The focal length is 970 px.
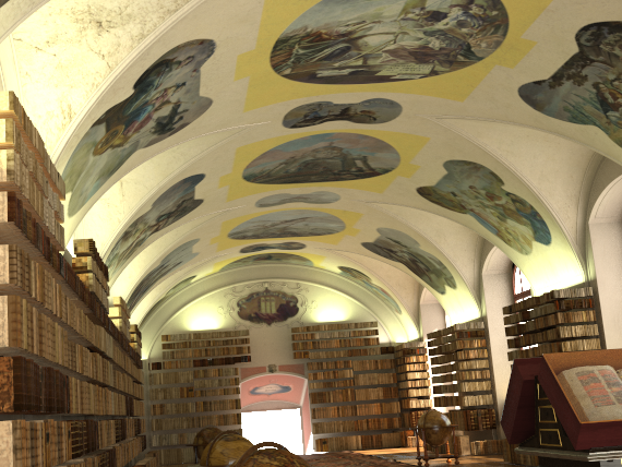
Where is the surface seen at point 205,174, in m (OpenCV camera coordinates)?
(-2.36, -1.33, 21.52)

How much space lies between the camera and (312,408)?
3719cm

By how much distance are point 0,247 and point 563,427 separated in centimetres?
503

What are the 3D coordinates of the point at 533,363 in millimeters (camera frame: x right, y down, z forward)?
(1932, 1136, 8611)

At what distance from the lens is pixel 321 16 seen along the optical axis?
47.6ft

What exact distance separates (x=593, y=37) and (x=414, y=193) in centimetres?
1084

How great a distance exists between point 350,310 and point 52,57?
2770cm

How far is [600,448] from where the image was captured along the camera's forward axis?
24.4 ft

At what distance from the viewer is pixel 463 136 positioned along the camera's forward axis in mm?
20483

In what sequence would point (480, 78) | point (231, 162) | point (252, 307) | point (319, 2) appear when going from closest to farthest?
1. point (319, 2)
2. point (480, 78)
3. point (231, 162)
4. point (252, 307)

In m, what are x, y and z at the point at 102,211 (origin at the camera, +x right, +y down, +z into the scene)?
(-4.40, -0.47, 20.13)

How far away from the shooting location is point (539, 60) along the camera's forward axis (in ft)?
53.0

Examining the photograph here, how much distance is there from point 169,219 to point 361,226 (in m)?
8.24

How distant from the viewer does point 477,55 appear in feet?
54.0

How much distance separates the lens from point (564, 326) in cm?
2133

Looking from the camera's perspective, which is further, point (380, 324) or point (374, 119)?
point (380, 324)

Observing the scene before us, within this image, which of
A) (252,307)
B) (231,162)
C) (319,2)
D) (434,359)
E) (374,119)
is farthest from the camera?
(252,307)

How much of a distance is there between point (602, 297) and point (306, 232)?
1288cm

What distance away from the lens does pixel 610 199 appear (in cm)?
2139

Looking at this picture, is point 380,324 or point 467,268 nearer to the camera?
point 467,268

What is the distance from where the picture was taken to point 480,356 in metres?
29.1

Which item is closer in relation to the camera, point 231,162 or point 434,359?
point 231,162

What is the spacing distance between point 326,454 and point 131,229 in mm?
16153
